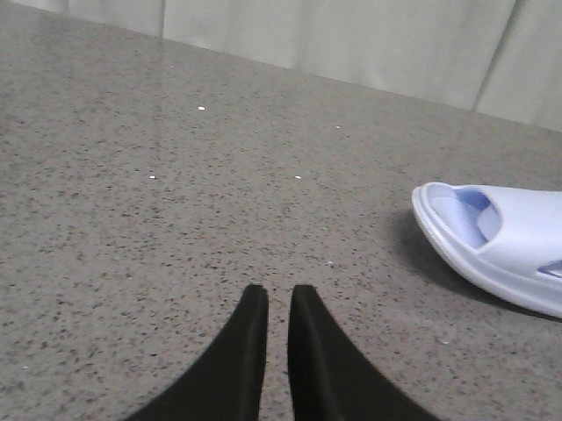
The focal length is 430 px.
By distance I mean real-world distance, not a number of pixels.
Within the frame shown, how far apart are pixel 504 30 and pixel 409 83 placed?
0.129 m

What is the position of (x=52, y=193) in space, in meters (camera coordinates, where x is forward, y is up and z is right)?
(0.272, 0.000, -0.143)

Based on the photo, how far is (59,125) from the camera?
0.340 metres

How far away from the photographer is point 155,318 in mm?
213

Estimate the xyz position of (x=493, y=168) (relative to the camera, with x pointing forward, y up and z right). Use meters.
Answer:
(0.464, 0.026, 0.226)

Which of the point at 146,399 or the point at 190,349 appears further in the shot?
the point at 190,349

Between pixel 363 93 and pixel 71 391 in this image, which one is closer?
pixel 71 391

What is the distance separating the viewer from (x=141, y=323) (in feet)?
0.685

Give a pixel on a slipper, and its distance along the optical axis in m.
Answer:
(505, 238), 0.261 m

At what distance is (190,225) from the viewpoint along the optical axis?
0.906ft

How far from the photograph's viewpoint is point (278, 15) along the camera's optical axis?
0.555m

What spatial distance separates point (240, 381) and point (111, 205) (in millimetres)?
230

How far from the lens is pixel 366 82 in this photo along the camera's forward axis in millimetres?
603

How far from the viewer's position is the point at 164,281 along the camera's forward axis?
0.233 metres

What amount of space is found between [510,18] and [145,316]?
22.24 inches

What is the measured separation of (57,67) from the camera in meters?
0.428

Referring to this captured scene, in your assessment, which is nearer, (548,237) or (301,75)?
(548,237)

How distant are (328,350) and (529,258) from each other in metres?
0.221
